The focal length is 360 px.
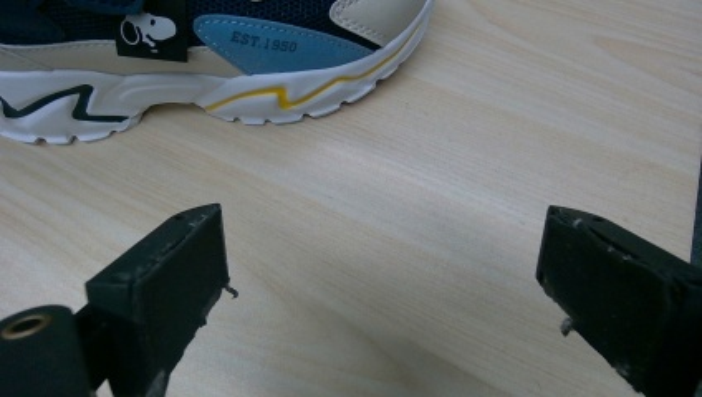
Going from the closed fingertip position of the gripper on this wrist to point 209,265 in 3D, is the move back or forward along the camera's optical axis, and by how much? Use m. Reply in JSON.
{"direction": "back", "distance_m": 0.031}

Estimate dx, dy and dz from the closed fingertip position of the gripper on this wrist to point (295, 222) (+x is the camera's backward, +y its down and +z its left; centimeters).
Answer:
(-4.0, 0.4, 3.2)

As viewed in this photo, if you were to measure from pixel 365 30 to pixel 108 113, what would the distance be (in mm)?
119

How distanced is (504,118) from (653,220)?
76 mm

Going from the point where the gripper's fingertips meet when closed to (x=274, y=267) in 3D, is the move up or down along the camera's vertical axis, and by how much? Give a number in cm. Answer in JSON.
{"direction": "down", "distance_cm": 2.1}

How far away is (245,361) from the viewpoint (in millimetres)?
133

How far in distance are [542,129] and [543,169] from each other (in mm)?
21

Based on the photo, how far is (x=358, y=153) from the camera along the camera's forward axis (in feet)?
0.542

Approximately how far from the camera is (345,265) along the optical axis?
0.146 metres

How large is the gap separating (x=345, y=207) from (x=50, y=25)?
0.121 m

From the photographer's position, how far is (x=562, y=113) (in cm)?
17.3

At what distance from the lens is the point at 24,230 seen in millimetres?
153

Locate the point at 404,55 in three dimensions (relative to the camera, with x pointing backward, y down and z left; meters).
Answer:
(-0.168, -0.067, -0.025)

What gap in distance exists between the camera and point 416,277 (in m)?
0.144

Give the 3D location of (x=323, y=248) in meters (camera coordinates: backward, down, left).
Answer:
(-0.148, 0.021, 0.011)

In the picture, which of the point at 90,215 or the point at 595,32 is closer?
the point at 90,215

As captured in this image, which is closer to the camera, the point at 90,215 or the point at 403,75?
the point at 90,215

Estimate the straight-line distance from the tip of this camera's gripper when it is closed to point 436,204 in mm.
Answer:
52

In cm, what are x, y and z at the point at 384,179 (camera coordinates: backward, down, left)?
(-16.0, -0.8, -1.5)

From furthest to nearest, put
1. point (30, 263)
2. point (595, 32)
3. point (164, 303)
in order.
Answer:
point (595, 32) > point (30, 263) > point (164, 303)

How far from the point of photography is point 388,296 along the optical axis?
14.1 centimetres

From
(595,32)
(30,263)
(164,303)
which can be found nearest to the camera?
(164,303)

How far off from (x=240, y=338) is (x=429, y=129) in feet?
0.397

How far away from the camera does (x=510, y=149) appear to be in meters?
0.165

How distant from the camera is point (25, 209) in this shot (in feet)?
0.514

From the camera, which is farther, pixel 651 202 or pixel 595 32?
pixel 595 32

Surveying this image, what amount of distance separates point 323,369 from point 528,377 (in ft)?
0.245
